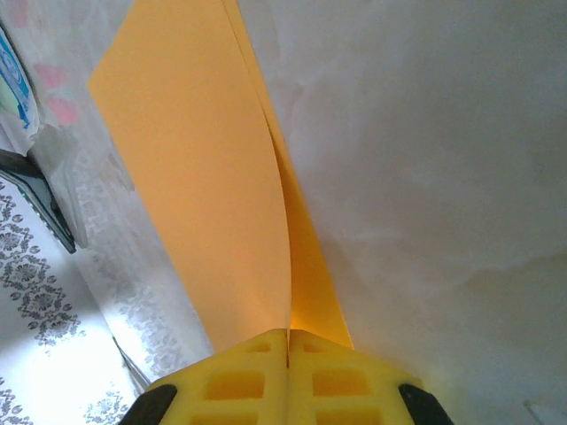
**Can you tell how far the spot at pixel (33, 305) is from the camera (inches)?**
23.5 inches

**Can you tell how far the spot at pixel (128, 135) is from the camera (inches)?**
5.2 inches

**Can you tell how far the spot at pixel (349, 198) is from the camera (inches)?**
2.5 inches

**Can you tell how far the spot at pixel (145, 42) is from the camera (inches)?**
3.6 inches

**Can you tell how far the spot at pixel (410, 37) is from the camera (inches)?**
1.7 inches

